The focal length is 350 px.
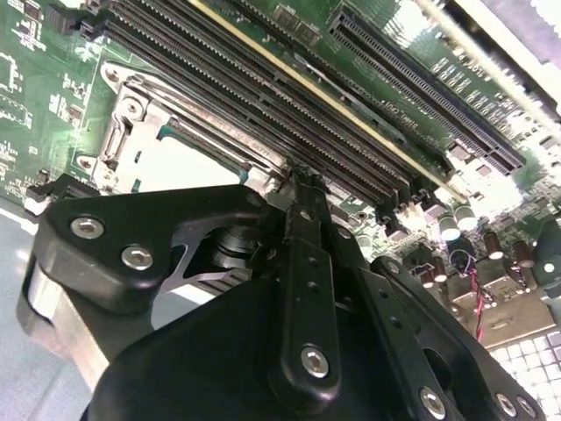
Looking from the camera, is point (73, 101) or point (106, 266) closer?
point (106, 266)

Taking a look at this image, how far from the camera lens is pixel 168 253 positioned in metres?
0.07

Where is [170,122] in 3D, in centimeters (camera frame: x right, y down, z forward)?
(-4.5, -3.6, 14.4)

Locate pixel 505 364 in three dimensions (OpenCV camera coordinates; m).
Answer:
(0.106, 0.073, 0.161)

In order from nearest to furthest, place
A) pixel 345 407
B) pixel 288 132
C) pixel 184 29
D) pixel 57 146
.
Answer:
pixel 345 407
pixel 184 29
pixel 288 132
pixel 57 146

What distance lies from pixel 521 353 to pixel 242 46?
17.9cm

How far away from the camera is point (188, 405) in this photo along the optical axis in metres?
0.05

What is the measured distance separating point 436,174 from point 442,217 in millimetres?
43

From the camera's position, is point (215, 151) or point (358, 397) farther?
point (215, 151)

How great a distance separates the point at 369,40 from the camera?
0.11m

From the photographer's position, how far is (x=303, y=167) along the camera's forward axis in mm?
154

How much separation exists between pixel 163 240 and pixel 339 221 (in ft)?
0.34

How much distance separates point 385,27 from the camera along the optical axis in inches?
4.43

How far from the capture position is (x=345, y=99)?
0.428ft

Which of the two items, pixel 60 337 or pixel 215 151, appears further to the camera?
pixel 215 151

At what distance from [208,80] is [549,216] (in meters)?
0.16

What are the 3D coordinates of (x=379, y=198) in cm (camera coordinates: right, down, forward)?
(4.5, -0.5, 15.7)

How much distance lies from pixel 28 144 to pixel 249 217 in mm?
137

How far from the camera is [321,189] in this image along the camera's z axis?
148mm

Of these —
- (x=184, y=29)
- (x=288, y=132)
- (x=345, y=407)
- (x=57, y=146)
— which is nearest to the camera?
(x=345, y=407)

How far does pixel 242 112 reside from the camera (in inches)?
5.48

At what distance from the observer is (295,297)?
0.246ft

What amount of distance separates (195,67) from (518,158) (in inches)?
4.90
